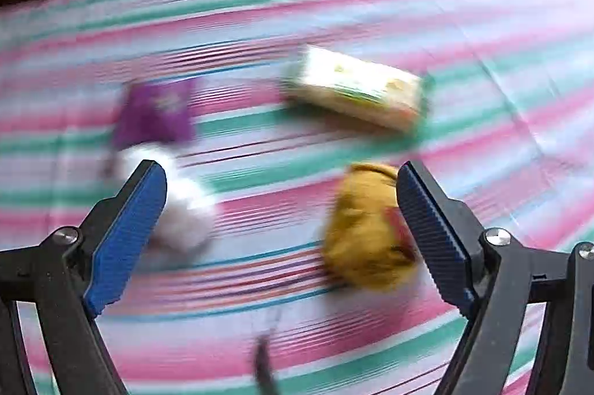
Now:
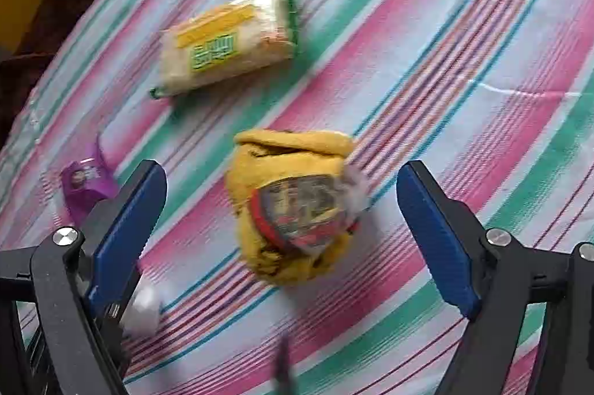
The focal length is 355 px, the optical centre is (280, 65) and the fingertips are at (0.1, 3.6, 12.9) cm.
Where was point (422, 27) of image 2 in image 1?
[492, 164]
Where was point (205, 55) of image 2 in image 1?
[353, 90]
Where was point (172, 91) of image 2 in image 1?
[296, 93]
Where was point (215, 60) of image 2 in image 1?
[362, 99]
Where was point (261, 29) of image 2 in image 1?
[404, 101]
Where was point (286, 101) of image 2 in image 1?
[389, 159]
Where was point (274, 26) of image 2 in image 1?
[411, 105]
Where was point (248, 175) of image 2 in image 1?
[379, 194]
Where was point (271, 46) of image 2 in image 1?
[403, 117]
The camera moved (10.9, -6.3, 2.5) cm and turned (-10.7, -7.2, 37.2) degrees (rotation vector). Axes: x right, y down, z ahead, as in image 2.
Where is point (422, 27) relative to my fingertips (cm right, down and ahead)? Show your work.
In image 1: (492, 164)
Lens distortion: too large to triangulate
Depth by eye ≈ 17.4 cm
Right of the camera ≈ 7.4 cm
Down from the camera ≈ -2.0 cm
Offset = (right, down, depth) - fingertips = (7.4, -2.0, 17.4) - (0.1, 3.6, 12.9) = (7.3, -5.6, 4.5) cm
Between the fingers? no
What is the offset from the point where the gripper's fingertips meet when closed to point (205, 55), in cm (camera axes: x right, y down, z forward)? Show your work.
In image 1: (353, 90)
Lens distortion: small
With the camera's turn undone = (353, 90) rotated by (10.7, 7.2, -37.2) degrees = (378, -39)
Shift in x = 378 - 205 = 173 px
Pixels from centre = 378 - 280 = 98 px
Depth = (focal length · move right - pixels from centre · move ahead) / shift = (355 · 10.9 - 98 · 2.5) / 173 = (3869.5 - 245) / 173 = 3624.5 / 173 = 21.0 cm
Right of the camera = (x - centre x) · depth / focal length = (205 - 280) · 21.0 / 355 = -4.4 cm
Down from the camera = (y - centre y) · depth / focal length = (55 - 65) · 21.0 / 355 = -0.6 cm
Offset = (right, down, depth) - fingertips = (-4.4, -0.6, 21.0) - (0.1, 3.6, 12.9) = (-4.5, -4.2, 8.1) cm
Between the fingers? no
